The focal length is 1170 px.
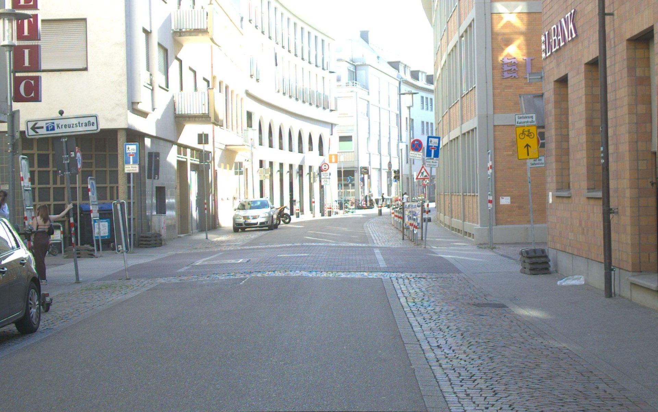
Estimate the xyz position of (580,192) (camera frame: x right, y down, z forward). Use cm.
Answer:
(466, -17, 2159)

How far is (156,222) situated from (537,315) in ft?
78.4

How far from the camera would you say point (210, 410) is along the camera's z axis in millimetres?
8343

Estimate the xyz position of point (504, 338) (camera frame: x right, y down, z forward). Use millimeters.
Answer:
(1932, 1469, 12750)

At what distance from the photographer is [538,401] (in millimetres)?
8791

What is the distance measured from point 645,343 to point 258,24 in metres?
61.8

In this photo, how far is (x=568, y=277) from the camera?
825 inches

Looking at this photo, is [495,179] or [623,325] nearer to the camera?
[623,325]

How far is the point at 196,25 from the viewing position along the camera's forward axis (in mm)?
43225

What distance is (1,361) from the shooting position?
452 inches

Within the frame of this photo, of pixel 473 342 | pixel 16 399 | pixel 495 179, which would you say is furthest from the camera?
pixel 495 179

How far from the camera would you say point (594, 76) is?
18.9 meters

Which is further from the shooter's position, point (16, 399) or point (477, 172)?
point (477, 172)

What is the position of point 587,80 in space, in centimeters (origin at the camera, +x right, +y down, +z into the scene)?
(436, -201, 1963)

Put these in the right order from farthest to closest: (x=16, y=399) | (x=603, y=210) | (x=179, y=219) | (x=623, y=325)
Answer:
1. (x=179, y=219)
2. (x=603, y=210)
3. (x=623, y=325)
4. (x=16, y=399)

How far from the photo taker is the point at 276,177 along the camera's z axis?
221ft

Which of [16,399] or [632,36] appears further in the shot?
[632,36]

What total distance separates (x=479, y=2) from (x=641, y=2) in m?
21.3

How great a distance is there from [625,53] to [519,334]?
5.38 metres

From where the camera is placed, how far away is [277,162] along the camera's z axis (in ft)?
261

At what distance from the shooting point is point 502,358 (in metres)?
11.1

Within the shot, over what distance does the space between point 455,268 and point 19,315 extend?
12589 mm

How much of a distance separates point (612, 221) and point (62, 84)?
20.7m
